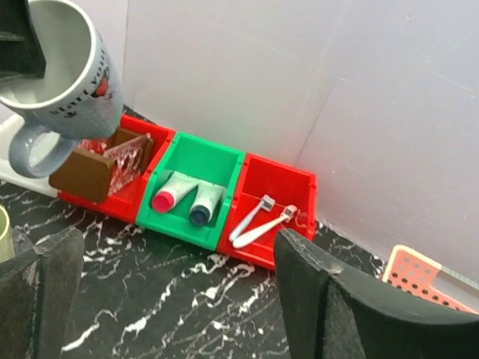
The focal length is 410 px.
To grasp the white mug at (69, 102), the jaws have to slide left.
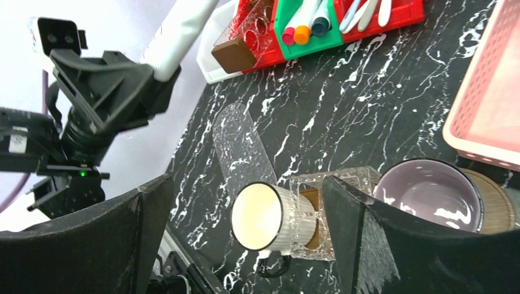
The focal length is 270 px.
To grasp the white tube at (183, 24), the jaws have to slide left.
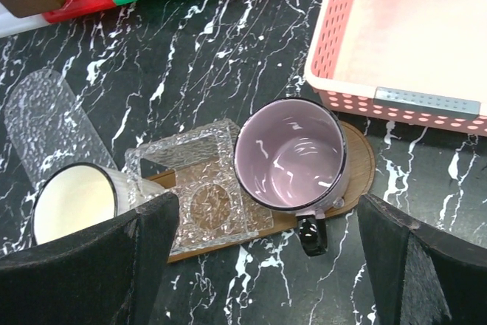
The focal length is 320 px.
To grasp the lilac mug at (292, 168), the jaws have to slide right.
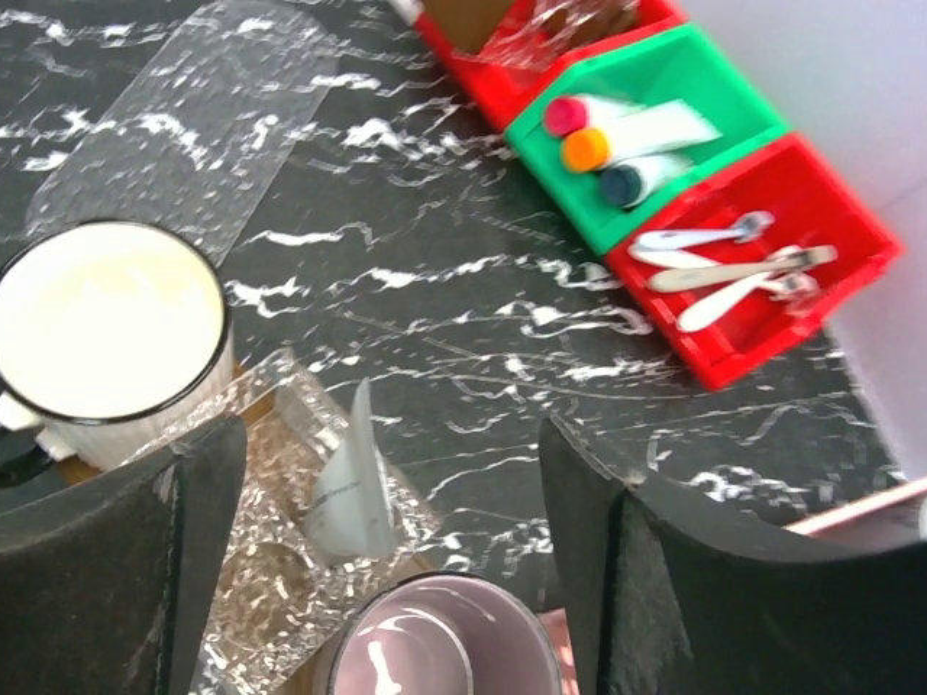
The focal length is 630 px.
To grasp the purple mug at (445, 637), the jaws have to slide right.
